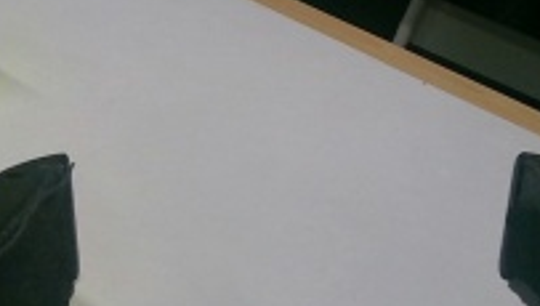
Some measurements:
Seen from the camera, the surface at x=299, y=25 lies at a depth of 42.7 cm.
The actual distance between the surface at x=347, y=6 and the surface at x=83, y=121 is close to 151.5 cm.
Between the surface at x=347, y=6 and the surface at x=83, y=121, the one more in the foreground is the surface at x=83, y=121.
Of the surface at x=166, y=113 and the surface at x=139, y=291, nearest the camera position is the surface at x=139, y=291.
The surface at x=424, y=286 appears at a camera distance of 24.2 cm.
